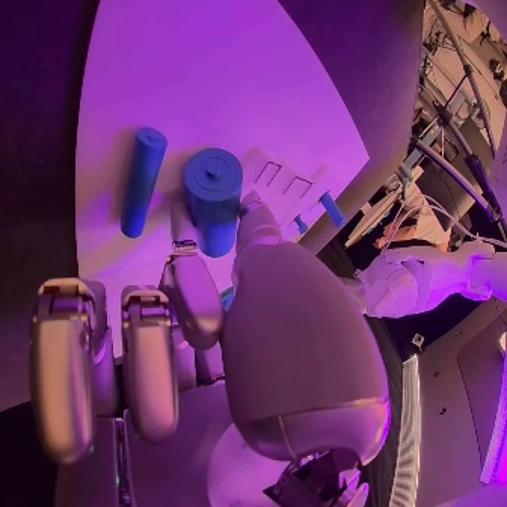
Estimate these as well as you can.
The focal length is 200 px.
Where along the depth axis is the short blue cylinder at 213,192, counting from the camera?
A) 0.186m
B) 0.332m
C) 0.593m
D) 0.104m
D
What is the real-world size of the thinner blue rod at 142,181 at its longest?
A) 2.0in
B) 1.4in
A
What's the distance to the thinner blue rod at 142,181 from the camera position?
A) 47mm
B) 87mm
B
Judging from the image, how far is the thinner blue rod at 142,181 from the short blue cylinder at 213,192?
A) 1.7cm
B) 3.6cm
B
